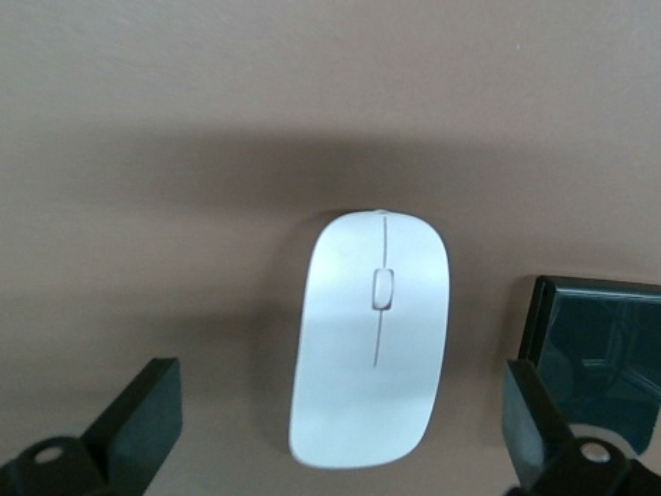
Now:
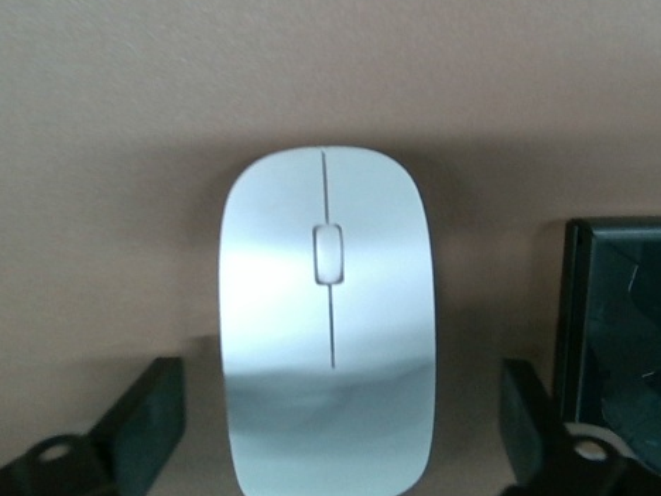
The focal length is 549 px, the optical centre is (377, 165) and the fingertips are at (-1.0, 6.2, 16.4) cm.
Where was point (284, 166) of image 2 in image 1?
[358, 224]
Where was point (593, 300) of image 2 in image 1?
[549, 334]
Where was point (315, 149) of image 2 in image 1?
[380, 214]
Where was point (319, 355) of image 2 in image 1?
[366, 358]
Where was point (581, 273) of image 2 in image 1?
[543, 315]
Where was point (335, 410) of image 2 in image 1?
[371, 397]
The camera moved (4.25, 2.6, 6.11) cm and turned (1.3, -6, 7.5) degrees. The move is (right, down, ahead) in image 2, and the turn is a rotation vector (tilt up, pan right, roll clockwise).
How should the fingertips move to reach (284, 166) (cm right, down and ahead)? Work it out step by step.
In image 1: (358, 224)
Lens distortion: small
With the camera's turn undone = (358, 224) rotated by (-1.3, 6, -7.5) degrees = (424, 235)
Disparity in x = 424 − 284 = 140 px
Pixels from centre = 424 − 377 = 47 px
Depth = (focal length × move right − pixels from centre × move ahead) / disparity = (549 × 4.25 − 47 × 6.11) / 140 = (2333.25 − 287.17) / 140 = 2046.08 / 140 = 14.6 cm
Right of the camera = (x − centre x) × depth / focal length = (284 − 377) × 14.6 / 549 = -2.5 cm
Down from the camera = (y − centre y) × depth / focal length = (166 − 165) × 14.6 / 549 = 0.0 cm
From the fingertips = (right, down, depth) − fingertips = (-2.5, 0.0, 14.6) − (-1.0, 6.2, 16.4) = (-1.5, -6.2, -1.8) cm
Would closing now pinch that exact spot? no
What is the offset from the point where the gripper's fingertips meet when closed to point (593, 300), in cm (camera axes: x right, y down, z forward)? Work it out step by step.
In image 1: (549, 334)
Lens distortion: small
With the camera's turn undone = (549, 334) rotated by (-1.3, 6, -7.5) degrees = (639, 326)
Disparity in x = 639 − 593 = 46 px
Pixels from centre = 639 − 377 = 262 px
Depth = (focal length × move right − pixels from centre × move ahead) / disparity = (549 × 4.25 − 262 × 6.11) / 46 = (2333.25 − 1600.82) / 46 = 732.43 / 46 = 15.9 cm
Right of the camera = (x − centre x) × depth / focal length = (593 − 377) × 15.9 / 549 = 6.3 cm
Down from the camera = (y − centre y) × depth / focal length = (300 − 165) × 15.9 / 549 = 3.9 cm
From the fingertips = (right, down, depth) − fingertips = (6.3, 3.9, 15.9) − (-1.0, 6.2, 16.4) = (7.3, -2.3, -0.5) cm
Would closing now pinch that exact spot? no
